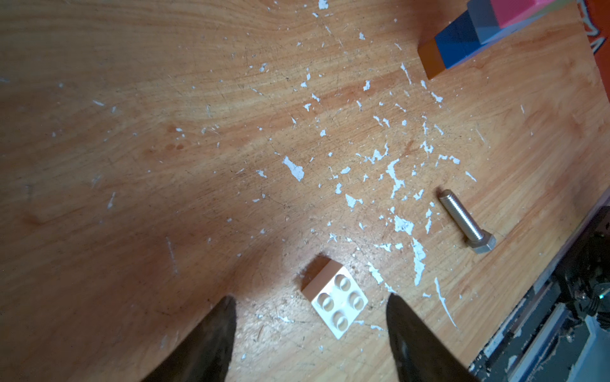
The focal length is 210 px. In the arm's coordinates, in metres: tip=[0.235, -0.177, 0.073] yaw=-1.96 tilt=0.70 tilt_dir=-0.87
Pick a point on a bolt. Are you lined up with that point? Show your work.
Bolt: pixel (481, 240)
Going straight down, the gripper lands at: (277, 273)
Gap right in the image ≈ 0.196 m
Gap up in the image ≈ 0.015 m
Image right, in the arm's axes = (cos(yaw), sin(yaw)) = (cos(-1.96), sin(-1.96)) = (-0.379, -0.925)
Image up, in the arm's axes = (-sin(yaw), cos(yaw)) = (0.925, -0.379)
Move = gap right * image right + gap up * image up = 0.196 * (-0.379, -0.925) + 0.015 * (0.925, -0.379) = (-0.060, -0.187) m
Target = tip + move = (0.235, -0.177) + (-0.060, -0.187) = (0.175, -0.364) m
Length of the move = sqrt((-0.060)^2 + (-0.187)^2) = 0.196 m
Lined up (within 0.02 m)? 0.196 >= 0.02, so no
